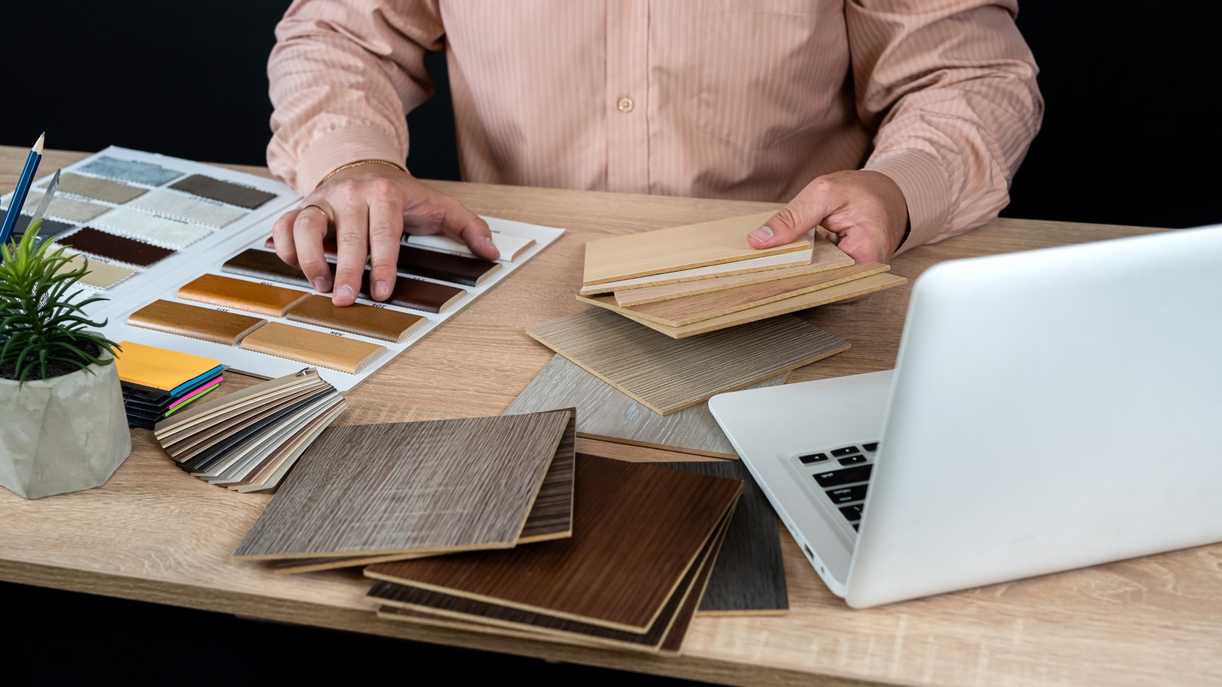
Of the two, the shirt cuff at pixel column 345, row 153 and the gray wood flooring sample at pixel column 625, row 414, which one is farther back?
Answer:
shirt cuff
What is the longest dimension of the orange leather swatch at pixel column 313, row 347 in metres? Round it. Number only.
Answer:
0.08
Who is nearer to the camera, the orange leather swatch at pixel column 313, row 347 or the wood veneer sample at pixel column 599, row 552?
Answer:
wood veneer sample
